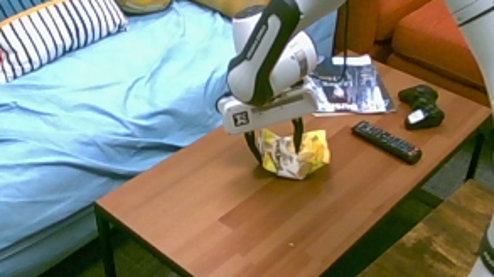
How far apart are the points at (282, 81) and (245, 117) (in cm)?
20.1
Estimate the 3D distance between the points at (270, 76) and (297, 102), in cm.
24.1
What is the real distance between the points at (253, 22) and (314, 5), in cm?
22.1
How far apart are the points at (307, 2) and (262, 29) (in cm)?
9.5
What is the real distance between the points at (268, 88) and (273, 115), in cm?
22.2
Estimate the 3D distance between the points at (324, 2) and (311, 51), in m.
0.195
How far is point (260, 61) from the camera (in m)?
1.121
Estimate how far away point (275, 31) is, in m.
1.069
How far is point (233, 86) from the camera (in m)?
1.187
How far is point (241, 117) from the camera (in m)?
1.361
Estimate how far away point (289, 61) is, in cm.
118.5
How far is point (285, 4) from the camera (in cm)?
103.5
